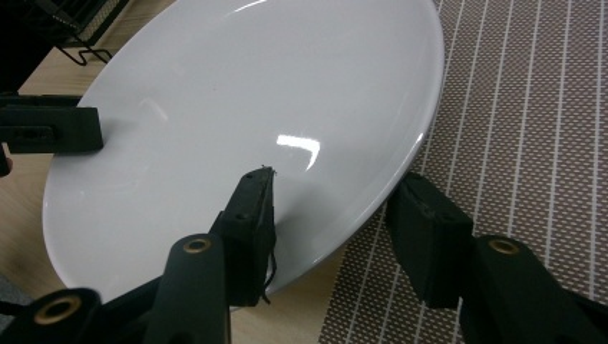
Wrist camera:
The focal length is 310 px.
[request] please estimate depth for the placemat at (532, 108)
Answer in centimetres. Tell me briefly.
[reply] The distance from the camera to the placemat at (532, 108) is 14.3 centimetres.
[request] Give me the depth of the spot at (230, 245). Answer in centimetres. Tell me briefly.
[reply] The spot at (230, 245) sits 7.1 centimetres from the camera.
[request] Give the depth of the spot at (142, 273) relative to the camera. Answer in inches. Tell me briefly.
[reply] Seen from the camera, the spot at (142, 273) lies at a depth of 4.4 inches.
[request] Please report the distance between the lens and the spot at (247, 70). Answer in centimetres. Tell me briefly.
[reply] The spot at (247, 70) is at a depth of 17.4 centimetres.
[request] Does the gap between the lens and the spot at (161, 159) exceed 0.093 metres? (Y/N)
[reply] Y
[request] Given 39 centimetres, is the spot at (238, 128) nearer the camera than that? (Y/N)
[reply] Y
